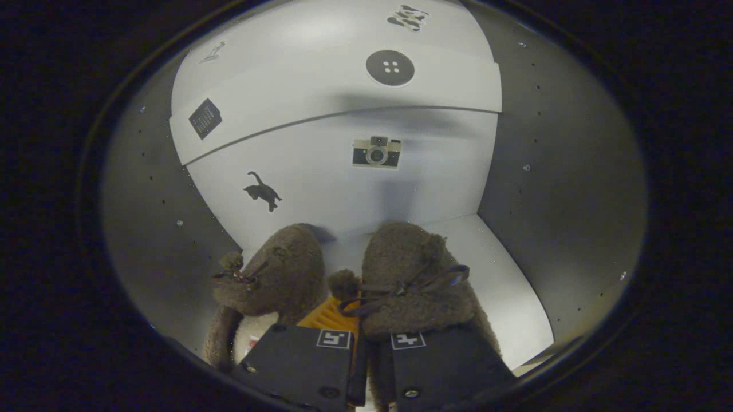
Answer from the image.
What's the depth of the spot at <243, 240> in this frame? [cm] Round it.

About 20 centimetres.

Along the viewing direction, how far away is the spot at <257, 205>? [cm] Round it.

About 17 centimetres.

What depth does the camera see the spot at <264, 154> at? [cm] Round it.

About 14 centimetres.

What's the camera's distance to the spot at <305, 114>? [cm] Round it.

About 12 centimetres.

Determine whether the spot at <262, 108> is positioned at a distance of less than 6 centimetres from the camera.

No.

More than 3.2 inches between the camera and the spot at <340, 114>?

Yes.

